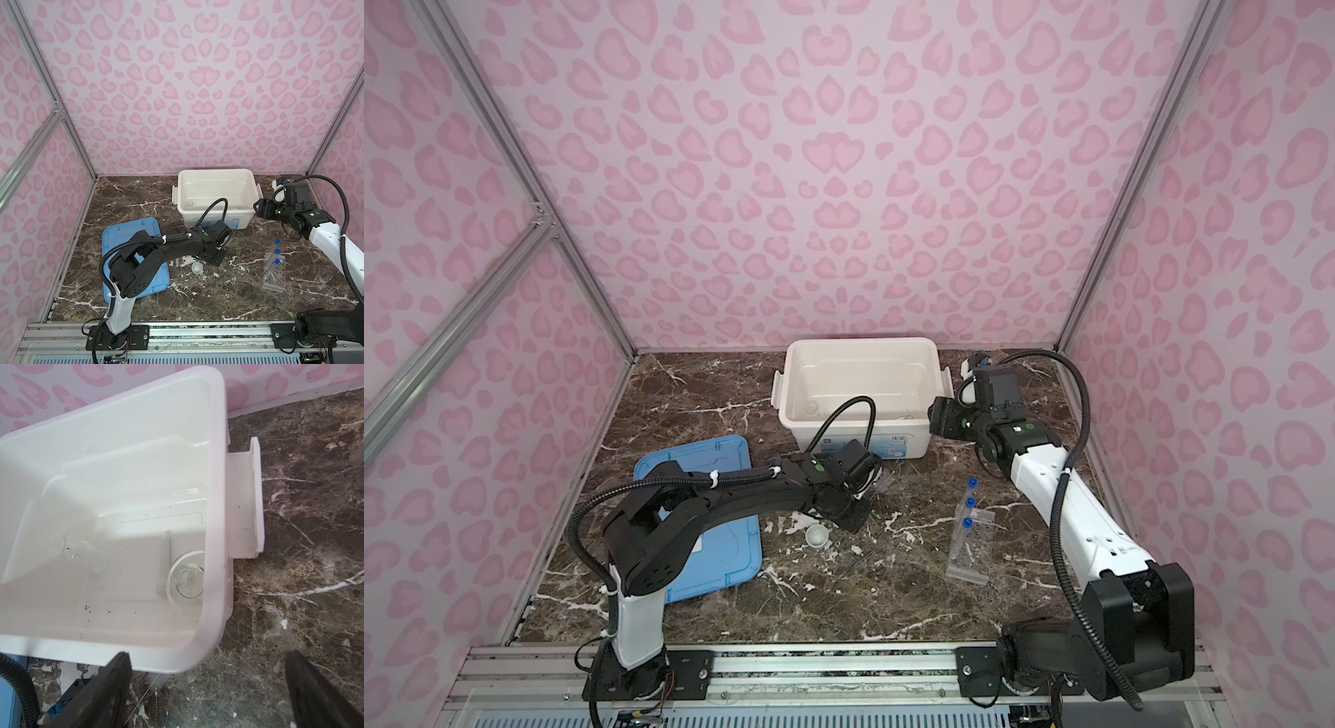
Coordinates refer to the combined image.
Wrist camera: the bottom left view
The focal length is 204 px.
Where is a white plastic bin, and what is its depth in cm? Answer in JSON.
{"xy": [67, 640], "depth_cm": 14.3}
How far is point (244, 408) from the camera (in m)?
0.39
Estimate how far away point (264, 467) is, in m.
0.33
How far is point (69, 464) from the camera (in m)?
0.28
